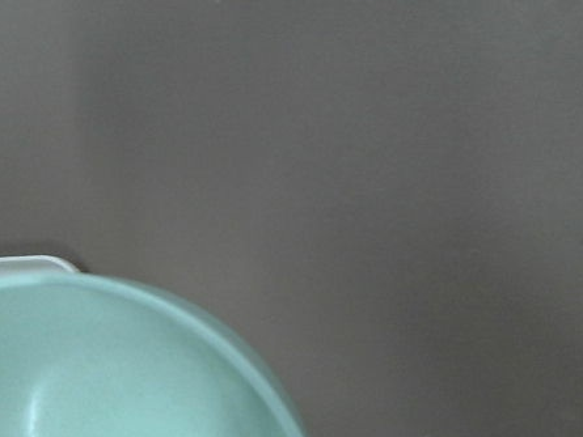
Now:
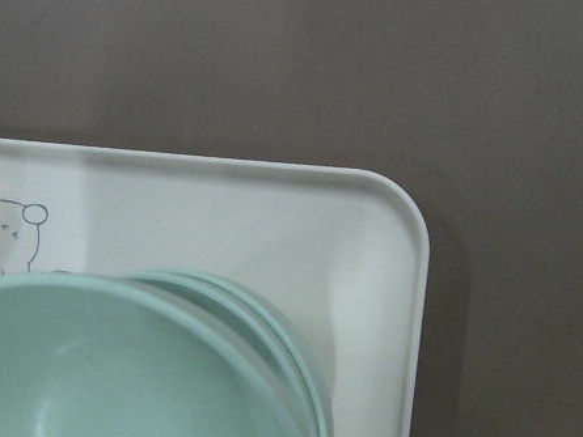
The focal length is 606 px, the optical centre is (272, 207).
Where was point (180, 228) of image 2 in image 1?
out of view
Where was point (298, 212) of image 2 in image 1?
hidden
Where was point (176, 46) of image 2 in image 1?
out of view
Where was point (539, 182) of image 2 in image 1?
[147, 244]
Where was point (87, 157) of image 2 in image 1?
out of view
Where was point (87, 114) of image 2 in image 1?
out of view
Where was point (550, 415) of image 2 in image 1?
hidden
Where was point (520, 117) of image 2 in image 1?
[130, 204]
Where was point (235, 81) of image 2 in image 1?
out of view
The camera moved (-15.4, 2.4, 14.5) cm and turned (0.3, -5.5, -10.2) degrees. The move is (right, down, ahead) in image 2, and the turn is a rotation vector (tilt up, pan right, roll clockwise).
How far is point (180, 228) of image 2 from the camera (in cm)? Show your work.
Match in image 1: out of view, so can't triangulate
Estimated depth ~ 31.2 cm
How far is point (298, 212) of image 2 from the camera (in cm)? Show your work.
Match in image 1: hidden, so can't triangulate
Estimated depth ~ 28.6 cm
